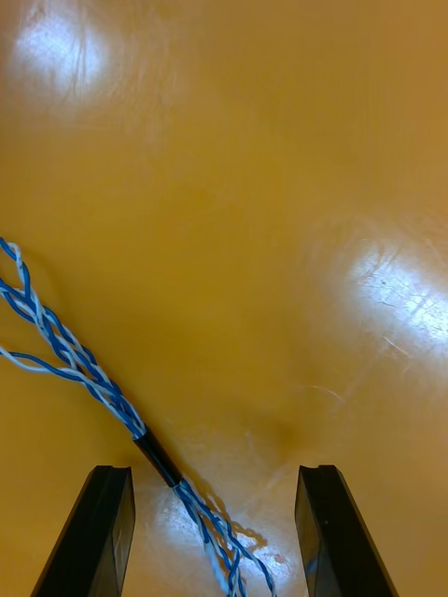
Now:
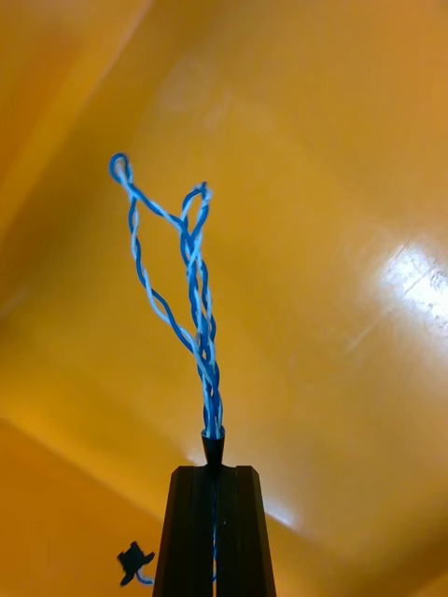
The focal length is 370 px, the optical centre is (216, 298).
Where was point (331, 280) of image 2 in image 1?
[295, 308]
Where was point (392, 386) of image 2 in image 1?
[407, 457]
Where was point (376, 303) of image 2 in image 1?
[369, 336]
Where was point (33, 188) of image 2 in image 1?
out of view
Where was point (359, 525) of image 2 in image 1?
out of view
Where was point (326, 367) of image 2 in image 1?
[303, 441]
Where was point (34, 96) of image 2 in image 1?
out of view
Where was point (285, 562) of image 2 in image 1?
out of view
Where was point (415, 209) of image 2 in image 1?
[412, 183]
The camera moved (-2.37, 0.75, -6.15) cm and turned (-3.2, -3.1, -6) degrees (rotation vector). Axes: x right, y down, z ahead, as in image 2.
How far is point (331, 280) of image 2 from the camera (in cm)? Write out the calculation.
Same point in image 1: (295, 308)
Lens distortion: small
Without the rotation = (295, 308) rotated by (3.2, 3.1, 6) degrees = (316, 297)
Parallax in y = 297 − 280 = 17 px
Pixels from centre = 297 − 298 = -1 px
Depth = (focal length × move down − pixels from centre × move ahead) / parallax = (370 × 0.75 − (-1) × (-6.15)) / 17 = (277.5 − 6.15) / 17 = 271.35 / 17 = 16.0 cm
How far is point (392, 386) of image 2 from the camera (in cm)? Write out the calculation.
Same point in image 1: (407, 457)
Lens distortion: small
Without the rotation = (407, 457) rotated by (3.2, 3.1, 6) degrees = (411, 457)
Parallax in y = 457 − 386 = 71 px
Pixels from centre = 457 − 298 = 159 px
Depth = (focal length × move down − pixels from centre × move ahead) / parallax = (370 × 0.75 − 159 × (-6.15)) / 71 = (277.5 − (-977.85)) / 71 = 1255.35 / 71 = 17.7 cm
